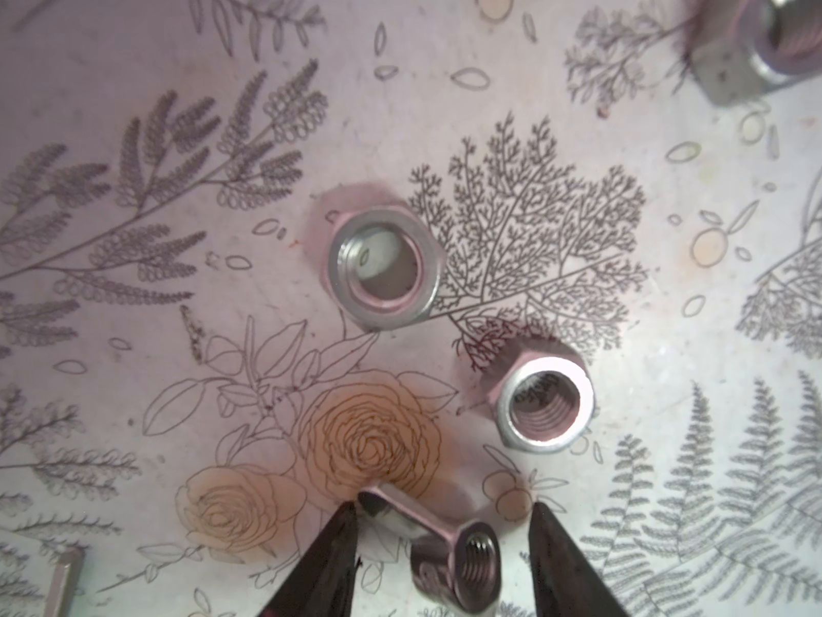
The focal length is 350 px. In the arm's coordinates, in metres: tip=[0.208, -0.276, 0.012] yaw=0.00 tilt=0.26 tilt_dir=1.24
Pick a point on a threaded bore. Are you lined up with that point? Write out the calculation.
Threaded bore: pixel (477, 568)
Spot straight below the gripper: (449, 515)
Gap right in the image ~ 0.007 m
Gap up in the image ~ -0.006 m
Image right, in the arm's axes = (cos(yaw), sin(yaw)) = (cos(0.00), sin(0.00)) = (1.000, 0.000)
Image up, in the arm's axes = (-sin(yaw), cos(yaw)) = (0.000, 1.000)
Move = gap right * image right + gap up * image up = 0.007 * (1.000, 0.000) + (-0.006) * (0.000, 1.000) = (0.007, -0.006) m
Target = tip + move = (0.208, -0.276) + (0.007, -0.006) = (0.215, -0.282) m
Length of the move = sqrt(0.007**2 + (-0.006)**2) = 0.009 m
Lined up (within 0.02 m)? 0.009 < 0.02, so yes
